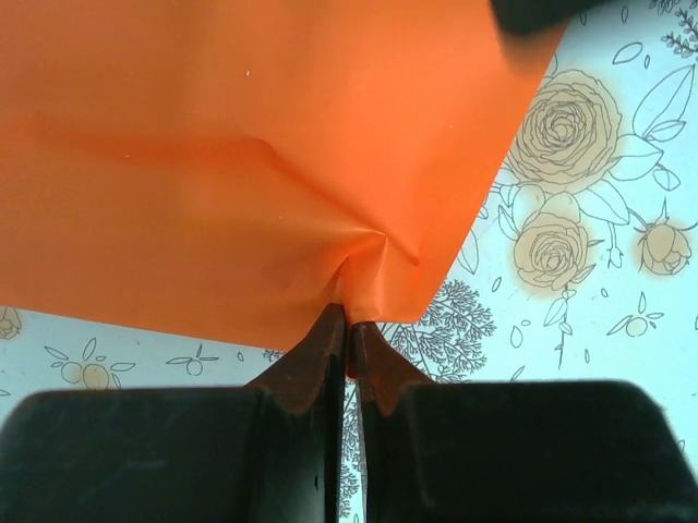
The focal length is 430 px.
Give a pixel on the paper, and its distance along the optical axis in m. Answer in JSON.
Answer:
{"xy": [240, 151], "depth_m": 0.146}

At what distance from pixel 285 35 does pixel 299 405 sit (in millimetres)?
119

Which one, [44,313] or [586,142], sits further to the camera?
[44,313]

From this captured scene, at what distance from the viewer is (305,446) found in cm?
6.5

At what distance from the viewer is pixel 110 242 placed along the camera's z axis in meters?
0.154

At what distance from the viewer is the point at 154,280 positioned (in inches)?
6.21

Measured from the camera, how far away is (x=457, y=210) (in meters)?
0.149

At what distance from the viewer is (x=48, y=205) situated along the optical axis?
0.151 metres

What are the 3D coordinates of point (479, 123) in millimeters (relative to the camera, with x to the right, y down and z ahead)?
(45, -46, 142)

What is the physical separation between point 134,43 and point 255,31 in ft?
0.134

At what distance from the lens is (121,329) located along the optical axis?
16.6cm

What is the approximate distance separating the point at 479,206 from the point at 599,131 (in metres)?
0.046

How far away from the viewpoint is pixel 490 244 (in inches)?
6.00

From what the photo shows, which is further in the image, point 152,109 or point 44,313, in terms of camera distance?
point 44,313

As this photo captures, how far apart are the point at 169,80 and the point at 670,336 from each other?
0.657ft

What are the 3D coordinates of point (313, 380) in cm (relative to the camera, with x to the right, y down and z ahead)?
(-0.6, 2.3, 8.4)

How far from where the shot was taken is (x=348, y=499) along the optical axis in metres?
0.179
